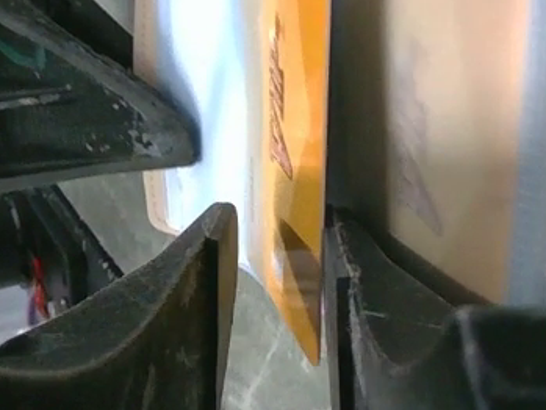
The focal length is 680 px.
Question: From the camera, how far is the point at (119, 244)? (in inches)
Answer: 12.8 inches.

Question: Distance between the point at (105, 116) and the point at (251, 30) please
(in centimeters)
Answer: 6.6 centimeters.

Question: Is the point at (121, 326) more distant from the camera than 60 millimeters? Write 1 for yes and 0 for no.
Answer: 1

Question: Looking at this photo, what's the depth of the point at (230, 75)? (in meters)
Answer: 0.161 meters.

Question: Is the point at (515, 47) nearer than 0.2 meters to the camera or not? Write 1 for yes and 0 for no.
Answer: 1

